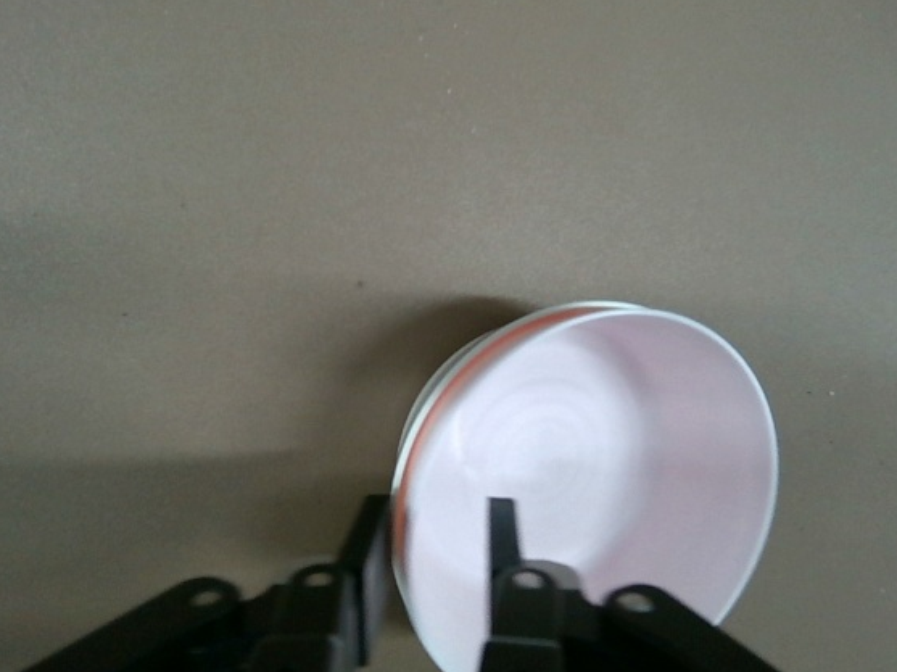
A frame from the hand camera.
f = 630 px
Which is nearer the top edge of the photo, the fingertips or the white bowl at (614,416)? the white bowl at (614,416)
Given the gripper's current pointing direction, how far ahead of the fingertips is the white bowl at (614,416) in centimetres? 4.9cm
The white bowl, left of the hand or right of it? right
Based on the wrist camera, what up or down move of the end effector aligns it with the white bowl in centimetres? 2.6cm up
